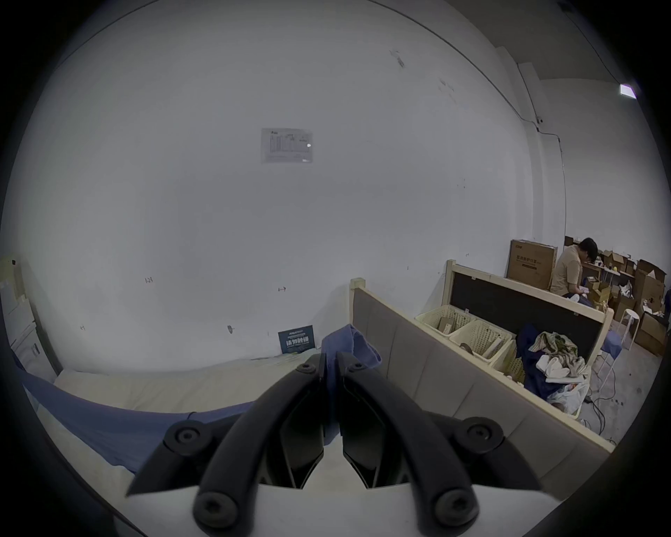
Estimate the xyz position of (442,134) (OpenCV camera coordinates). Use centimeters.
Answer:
(74.3, -94.2, 104.6)

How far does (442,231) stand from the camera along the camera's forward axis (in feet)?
4.002

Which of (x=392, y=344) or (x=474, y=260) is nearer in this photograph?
(x=392, y=344)

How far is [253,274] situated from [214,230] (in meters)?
0.250

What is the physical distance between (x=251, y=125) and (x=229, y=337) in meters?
0.948

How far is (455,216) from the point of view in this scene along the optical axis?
1.249 meters

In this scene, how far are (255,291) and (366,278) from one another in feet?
1.830

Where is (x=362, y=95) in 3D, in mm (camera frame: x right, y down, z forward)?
(143, -924, 785)

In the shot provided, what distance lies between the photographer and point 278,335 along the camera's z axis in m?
0.908

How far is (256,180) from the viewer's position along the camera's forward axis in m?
0.720

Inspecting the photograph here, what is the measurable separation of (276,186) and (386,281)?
75.8 cm

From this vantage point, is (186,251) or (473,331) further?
(473,331)

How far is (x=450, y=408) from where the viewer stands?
1.248 ft

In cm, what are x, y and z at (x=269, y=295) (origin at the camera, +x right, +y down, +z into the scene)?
(-29.4, 11.8, 85.4)

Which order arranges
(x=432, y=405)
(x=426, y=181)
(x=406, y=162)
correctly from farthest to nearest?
1. (x=426, y=181)
2. (x=406, y=162)
3. (x=432, y=405)

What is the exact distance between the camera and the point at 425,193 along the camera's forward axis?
3.559ft

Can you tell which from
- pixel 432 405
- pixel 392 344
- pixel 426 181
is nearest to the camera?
pixel 432 405

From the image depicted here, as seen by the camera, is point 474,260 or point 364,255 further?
point 474,260

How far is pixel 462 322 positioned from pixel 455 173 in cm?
108.8

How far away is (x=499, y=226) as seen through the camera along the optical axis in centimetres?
161.0

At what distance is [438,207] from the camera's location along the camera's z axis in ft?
3.796

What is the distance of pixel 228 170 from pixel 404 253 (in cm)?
100.0

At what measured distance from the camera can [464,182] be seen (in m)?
1.227
